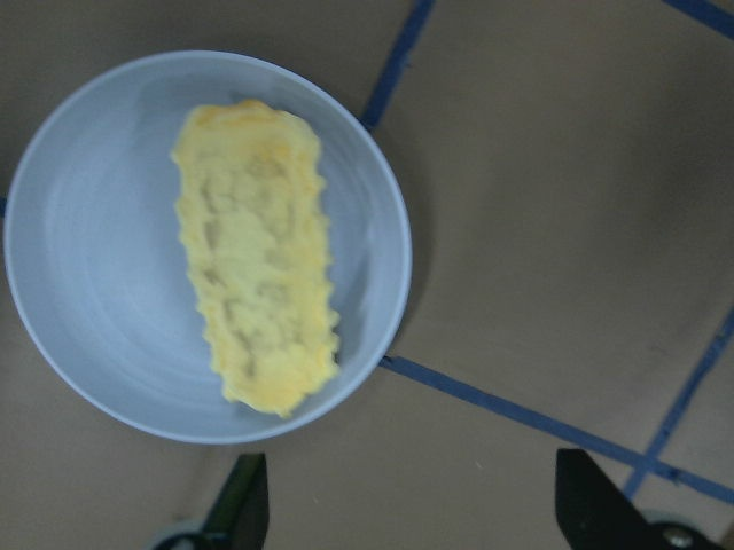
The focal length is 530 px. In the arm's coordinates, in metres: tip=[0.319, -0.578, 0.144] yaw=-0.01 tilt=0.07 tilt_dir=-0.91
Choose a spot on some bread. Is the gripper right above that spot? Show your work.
Bread: pixel (258, 311)
Spot straight below the gripper: (382, 348)
Offset right in the picture ≈ -0.059 m
Offset up in the picture ≈ 0.027 m
Picture right, in the arm's axes = (cos(yaw), sin(yaw)) = (cos(-0.01), sin(-0.01)) = (1.000, -0.010)
Picture up, in the arm's axes = (-sin(yaw), cos(yaw)) = (0.010, 1.000)
Move = offset right × picture right + offset up × picture up = -0.059 × (1.000, -0.010) + 0.027 × (0.010, 1.000) = (-0.059, 0.028) m
Target = tip + move = (0.319, -0.578) + (-0.059, 0.028) = (0.260, -0.550) m
Distance to move = √((-0.059)² + 0.028²) = 0.065 m
Lined up (within 0.02 m)? 0.065 ≥ 0.02, so no
